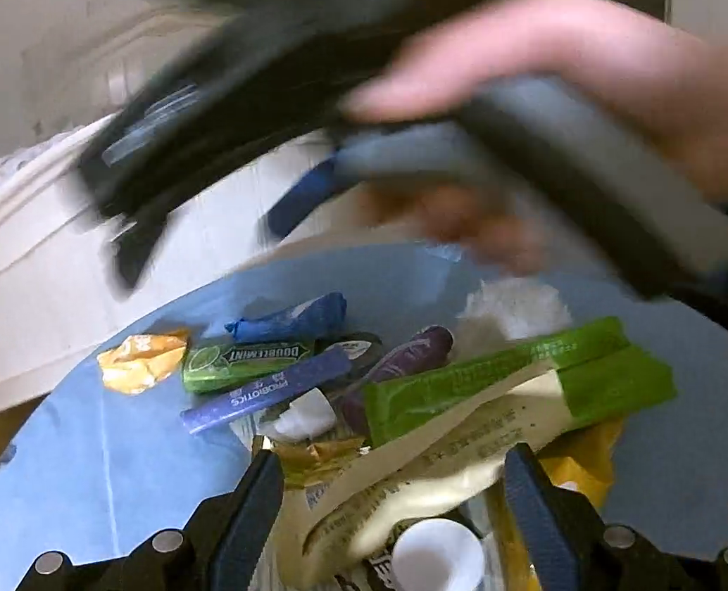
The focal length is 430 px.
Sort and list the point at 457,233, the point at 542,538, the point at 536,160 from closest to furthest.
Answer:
the point at 542,538 → the point at 536,160 → the point at 457,233

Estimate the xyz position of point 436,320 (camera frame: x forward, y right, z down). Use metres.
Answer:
(0.281, 0.047, 0.016)

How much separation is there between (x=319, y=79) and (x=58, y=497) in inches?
8.51

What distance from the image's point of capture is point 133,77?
7.024ft

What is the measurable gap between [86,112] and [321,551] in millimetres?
2872

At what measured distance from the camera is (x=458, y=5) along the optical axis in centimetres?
8.6

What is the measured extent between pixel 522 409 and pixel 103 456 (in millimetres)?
203

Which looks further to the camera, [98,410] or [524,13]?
[98,410]

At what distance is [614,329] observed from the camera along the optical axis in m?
0.184

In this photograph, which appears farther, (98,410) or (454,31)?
(98,410)

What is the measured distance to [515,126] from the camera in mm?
96

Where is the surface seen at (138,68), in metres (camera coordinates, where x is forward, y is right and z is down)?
(2.133, -1.385, -1.425)

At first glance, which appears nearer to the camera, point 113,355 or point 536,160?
point 536,160

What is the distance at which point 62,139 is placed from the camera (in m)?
0.619

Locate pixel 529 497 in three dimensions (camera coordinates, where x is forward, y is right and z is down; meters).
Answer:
(0.087, 0.038, 0.046)

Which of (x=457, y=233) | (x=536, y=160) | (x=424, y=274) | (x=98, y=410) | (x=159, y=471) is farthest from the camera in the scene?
(x=424, y=274)

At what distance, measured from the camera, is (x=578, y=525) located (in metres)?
0.070

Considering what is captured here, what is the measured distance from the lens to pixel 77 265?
75.9 cm

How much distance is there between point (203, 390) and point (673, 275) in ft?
0.743

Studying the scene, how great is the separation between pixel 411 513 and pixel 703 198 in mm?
130

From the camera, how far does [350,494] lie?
0.430 feet

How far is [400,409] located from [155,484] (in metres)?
0.123

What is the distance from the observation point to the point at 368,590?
129mm
